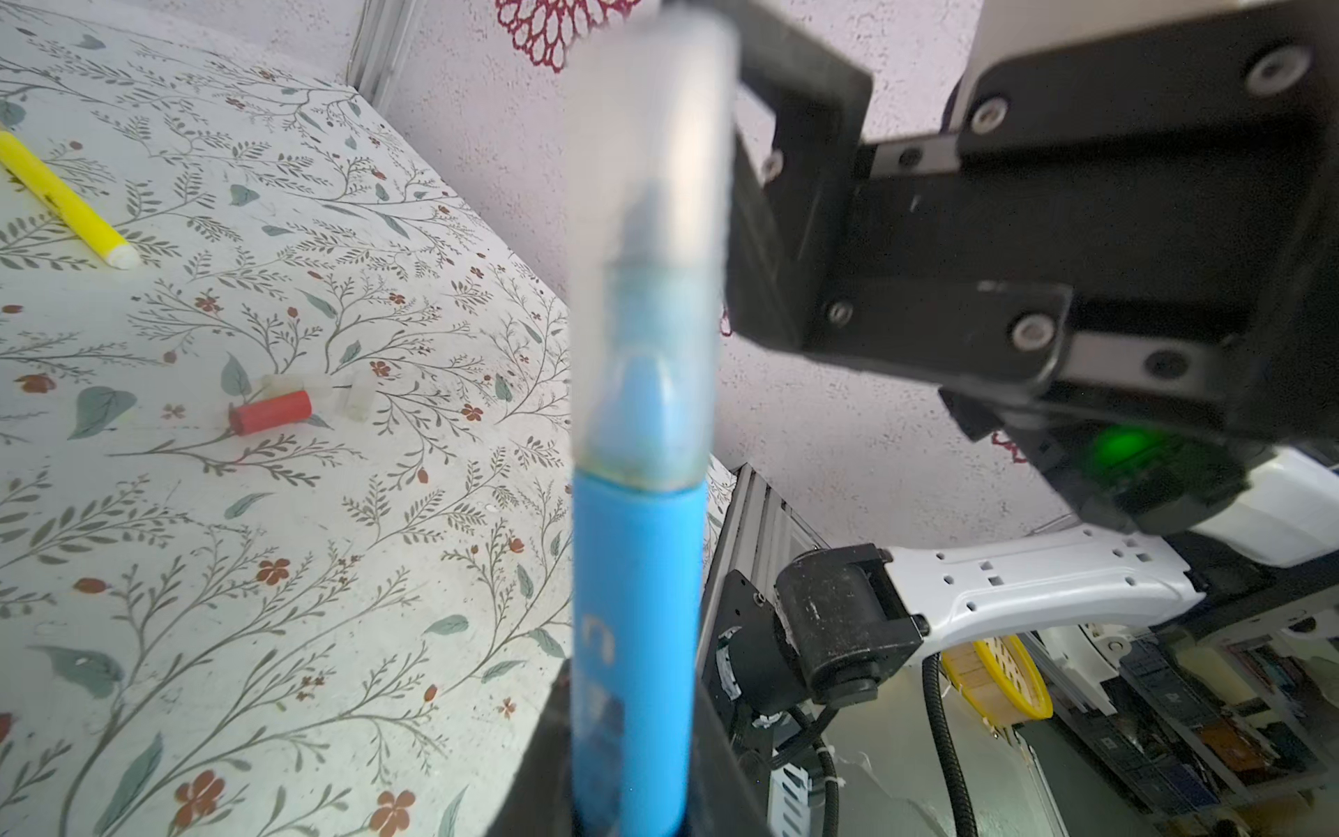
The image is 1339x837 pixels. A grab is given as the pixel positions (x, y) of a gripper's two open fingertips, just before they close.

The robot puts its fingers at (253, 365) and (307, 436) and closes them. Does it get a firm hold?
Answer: Yes

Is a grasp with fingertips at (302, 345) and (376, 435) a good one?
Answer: No

